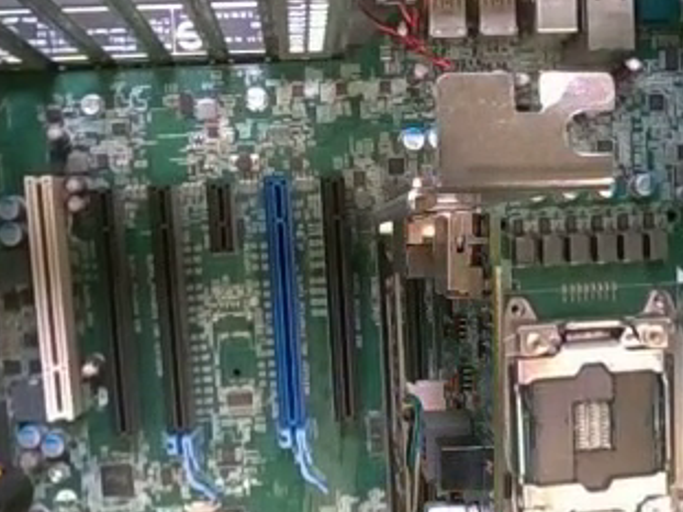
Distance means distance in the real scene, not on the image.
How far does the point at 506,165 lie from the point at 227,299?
20.1 cm

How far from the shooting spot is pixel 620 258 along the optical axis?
1.058 feet

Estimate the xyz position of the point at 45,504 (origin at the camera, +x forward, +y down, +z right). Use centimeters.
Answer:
(31.9, 9.2, -11.0)

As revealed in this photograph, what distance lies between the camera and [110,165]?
0.318 m

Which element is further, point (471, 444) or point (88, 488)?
point (88, 488)

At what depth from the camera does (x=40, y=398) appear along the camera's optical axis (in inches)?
12.32

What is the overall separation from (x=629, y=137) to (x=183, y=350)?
7.21 inches

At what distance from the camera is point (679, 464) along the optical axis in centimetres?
32.8

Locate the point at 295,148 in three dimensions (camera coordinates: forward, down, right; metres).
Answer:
(0.320, -0.038, -0.016)

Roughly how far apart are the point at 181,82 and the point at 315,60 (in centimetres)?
4.8

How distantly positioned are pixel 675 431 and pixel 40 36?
26.4cm

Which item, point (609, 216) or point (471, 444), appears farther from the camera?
point (609, 216)

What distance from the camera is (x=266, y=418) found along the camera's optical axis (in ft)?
1.055

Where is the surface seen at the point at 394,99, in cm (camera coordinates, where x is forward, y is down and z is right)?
(32.1, -5.6, 1.9)

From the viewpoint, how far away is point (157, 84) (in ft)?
1.044

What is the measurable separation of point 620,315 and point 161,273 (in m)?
0.172

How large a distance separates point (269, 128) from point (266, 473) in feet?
0.417

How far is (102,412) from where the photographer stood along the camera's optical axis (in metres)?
0.319

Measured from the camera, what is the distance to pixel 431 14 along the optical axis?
1.000ft

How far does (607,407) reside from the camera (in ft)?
1.070
